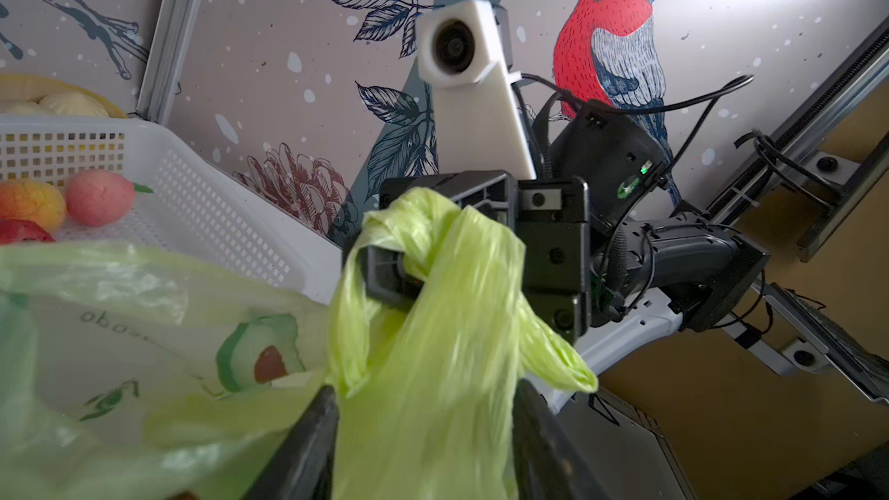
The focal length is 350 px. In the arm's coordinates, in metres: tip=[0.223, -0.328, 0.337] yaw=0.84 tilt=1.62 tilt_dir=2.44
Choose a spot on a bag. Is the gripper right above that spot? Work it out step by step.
Bag: pixel (425, 327)
Going straight down, the gripper lands at: (420, 398)
Error right in the image: about -0.007 m
Error up in the image: about 0.009 m
Image right, in the arm's axes = (cos(yaw), sin(yaw)) = (cos(0.84), sin(0.84)) = (0.667, 0.745)
Image up, in the arm's axes = (-sin(yaw), cos(yaw)) = (-0.745, 0.667)
Move = error right * image right + error up * image up = -0.007 * (0.667, 0.745) + 0.009 * (-0.745, 0.667) = (-0.011, 0.001) m
Target = tip + move = (0.223, -0.328) + (-0.011, 0.001) = (0.212, -0.327) m
Length of the move = sqrt((-0.011)^2 + 0.001^2) = 0.011 m
Lined up (within 0.02 m)? 0.011 < 0.02, so yes
